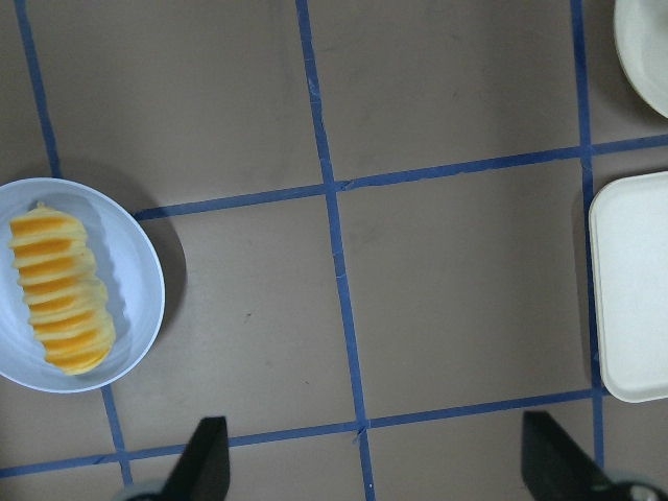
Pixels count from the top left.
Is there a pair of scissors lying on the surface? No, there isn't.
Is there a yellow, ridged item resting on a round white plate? Yes, there is.
please estimate depth for point <247, 390>
(Unit: centimetres) 48.7
does point <104, 418> sit closer to the lens than the bread at <61, 291> does
Reply YES or NO. NO
What distance is point <364, 478> from the camera at in centimetres? 50.5
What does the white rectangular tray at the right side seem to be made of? Plastic
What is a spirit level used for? A spirit level is used to check whether a surface is perfectly horizontal or vertical.
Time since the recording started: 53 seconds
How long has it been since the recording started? 53 seconds
